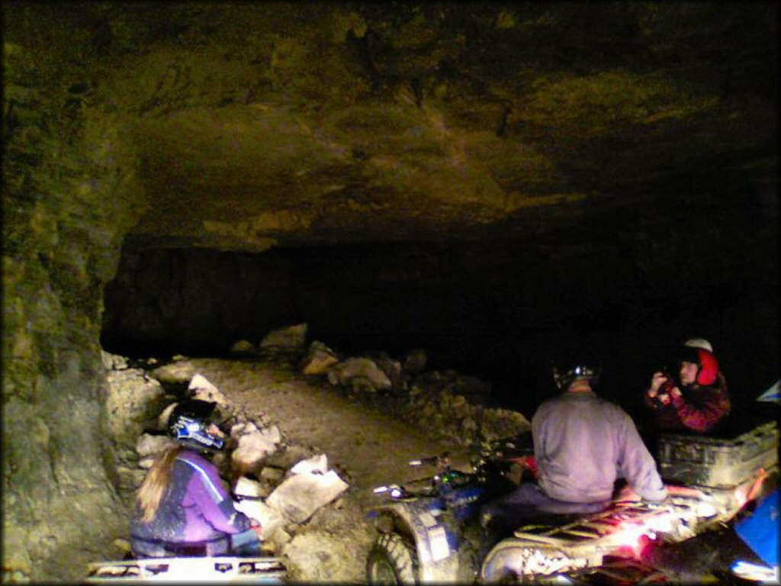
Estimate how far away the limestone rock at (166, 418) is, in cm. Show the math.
Endpoints: (172, 402), (160, 430)
Actual size ≈ 32.6 cm
Apparent size = sqrt((172 - 160)^2 + (430 - 402)^2) = 30 px
Focal length ≈ 580 px
Depth = focal length * actual size / apparent size = 580 * 32.6 / 30 = 630.3 cm
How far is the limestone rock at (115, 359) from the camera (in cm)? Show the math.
Endpoints: (101, 356), (129, 365)
Actual size ≈ 38.6 cm
Apparent size = sqrt((129 - 101)^2 + (365 - 356)^2) = 29 px
Depth = focal length * actual size / apparent size = 580 * 38.6 / 29 = 772.0 cm
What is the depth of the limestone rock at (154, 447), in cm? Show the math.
Endpoints: (135, 444), (168, 444)
Actual size ≈ 32.9 cm
Apparent size = 168 - 135 = 33 px
Depth = focal length * actual size / apparent size = 580 * 32.9 / 33 = 578.2 cm
